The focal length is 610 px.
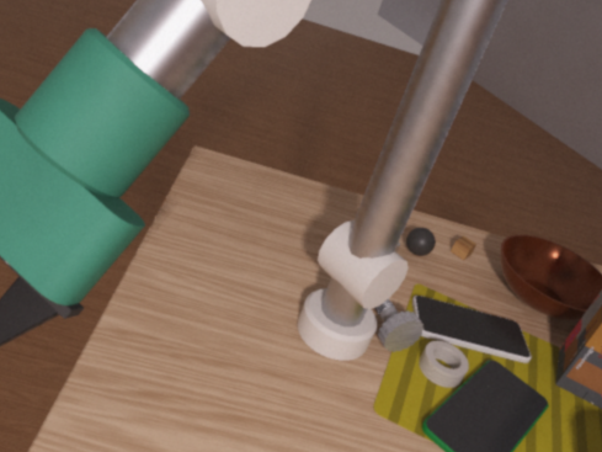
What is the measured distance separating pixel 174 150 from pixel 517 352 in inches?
82.09

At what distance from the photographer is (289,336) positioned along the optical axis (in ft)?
2.099

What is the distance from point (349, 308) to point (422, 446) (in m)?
0.145

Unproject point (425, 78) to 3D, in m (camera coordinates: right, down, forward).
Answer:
(0.099, -0.118, 0.484)

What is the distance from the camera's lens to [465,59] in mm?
468

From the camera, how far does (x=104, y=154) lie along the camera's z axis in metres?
0.292

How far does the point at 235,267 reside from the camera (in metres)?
0.708

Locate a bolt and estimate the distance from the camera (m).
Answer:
[398,326], 0.638 m

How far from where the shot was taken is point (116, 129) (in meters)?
0.289

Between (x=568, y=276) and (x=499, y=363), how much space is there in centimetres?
25.6

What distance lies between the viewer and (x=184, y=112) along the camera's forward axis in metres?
0.309

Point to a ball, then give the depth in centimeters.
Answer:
(420,242), 81.7 centimeters

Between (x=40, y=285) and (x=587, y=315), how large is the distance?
0.621 metres

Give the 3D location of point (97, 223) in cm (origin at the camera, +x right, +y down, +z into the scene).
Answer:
(-9.9, -0.1, 29.7)

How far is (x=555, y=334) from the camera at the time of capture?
78.2 centimetres

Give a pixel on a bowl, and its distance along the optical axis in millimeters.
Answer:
(549, 276), 877 millimeters

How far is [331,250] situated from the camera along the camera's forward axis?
595 millimetres
